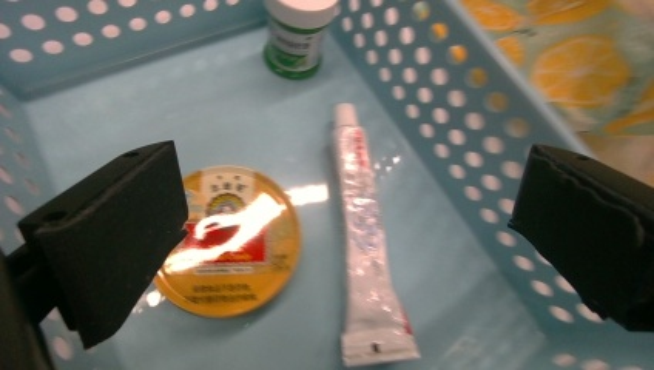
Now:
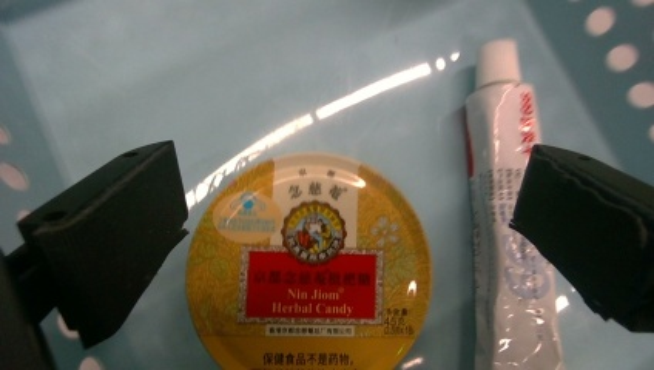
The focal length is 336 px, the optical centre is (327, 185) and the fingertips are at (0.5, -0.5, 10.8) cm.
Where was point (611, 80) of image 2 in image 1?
[411, 124]
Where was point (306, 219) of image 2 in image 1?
[221, 204]
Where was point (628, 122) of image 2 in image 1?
[423, 144]
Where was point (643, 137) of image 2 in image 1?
[432, 154]
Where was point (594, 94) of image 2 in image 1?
[407, 132]
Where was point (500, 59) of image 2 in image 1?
[343, 113]
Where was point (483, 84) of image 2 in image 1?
[334, 127]
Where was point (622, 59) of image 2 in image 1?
[412, 112]
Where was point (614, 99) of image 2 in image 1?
[414, 132]
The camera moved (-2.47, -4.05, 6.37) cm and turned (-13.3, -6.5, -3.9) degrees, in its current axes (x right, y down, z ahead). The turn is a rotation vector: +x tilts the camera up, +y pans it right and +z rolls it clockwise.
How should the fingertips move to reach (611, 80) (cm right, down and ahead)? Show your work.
Match in image 1: (411, 124)
Lens distortion: small
Corrected for the turn = (411, 124) rotated by (13.3, 6.5, 3.9) degrees = (468, 42)
Disparity in x = 468 - 611 = -143 px
Pixels from centre = 468 - 327 = 141 px
Depth = (focal length * move right - pixels from centre * move ahead) / disparity = (336 * (-2.47) - 141 * 6.37) / (-143) = (-829.92 - 898.17) / (-143) = -1728.09 / (-143) = 12.1 cm
Right of the camera ≈ 10.4 cm
Down from the camera ≈ -3.8 cm
From the fingertips = (right, down, depth) - fingertips = (10.4, -3.8, 12.1) - (0.5, -0.5, 10.8) = (9.9, -3.3, 1.3) cm
Between the fingers? no
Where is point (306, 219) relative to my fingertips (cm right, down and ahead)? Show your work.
Match in image 1: (221, 204)
Lens distortion: small
Corrected for the turn = (221, 204) rotated by (13.3, 6.5, 3.9) degrees = (262, 120)
Disparity in y = 120 - 219 = -99 px
Pixels from centre = 120 - 185 = -65 px
Depth = (focal length * move down - pixels from centre * move ahead) / disparity = (336 * (-4.05) - (-65) * 6.37) / (-99) = (-1360.8 - (-414.05)) / (-99) = -946.75 / (-99) = 9.6 cm
Right of the camera = (x - centre x) * depth / focal length = (306 - 327) * 9.6 / 336 = -0.6 cm
Down from the camera = (y - centre y) * depth / focal length = (219 - 185) * 9.6 / 336 = 1.0 cm
From the fingertips = (right, down, depth) - fingertips = (-0.6, 1.0, 9.6) - (0.5, -0.5, 10.8) = (-1.1, 1.5, -1.2) cm
Between the fingers? maybe
